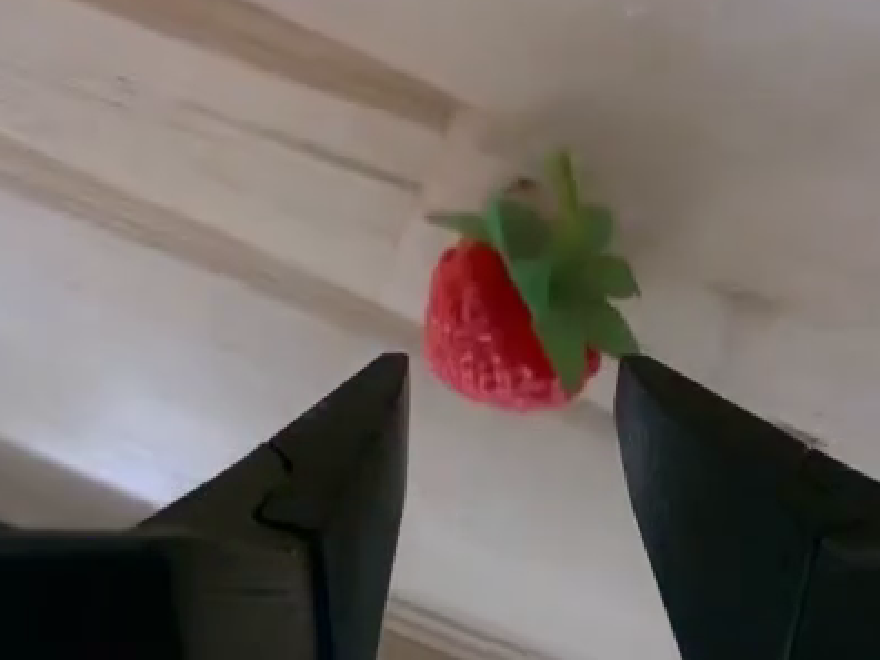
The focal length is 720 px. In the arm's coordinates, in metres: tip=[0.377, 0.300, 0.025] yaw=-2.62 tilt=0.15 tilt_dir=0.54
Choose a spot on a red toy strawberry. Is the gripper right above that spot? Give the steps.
Red toy strawberry: at (527, 281)
Where the gripper would land: (532, 358)
Gap right in the picture ≈ -0.002 m
Gap up in the picture ≈ 0.010 m
Picture right, in the arm's axes = (cos(yaw), sin(yaw)) = (cos(-2.62), sin(-2.62)) = (-0.867, -0.498)
Picture up, in the arm's axes = (-sin(yaw), cos(yaw)) = (0.498, -0.867)
Move = gap right × picture right + gap up × picture up = -0.002 × (-0.867, -0.498) + 0.010 × (0.498, -0.867) = (0.007, -0.008) m
New position = tip + move = (0.377, 0.300) + (0.007, -0.008) = (0.384, 0.292) m
Length of the move = √(0.007² + (-0.008)²) = 0.011 m
Lined up (within 0.02 m)? 0.011 < 0.02, so yes
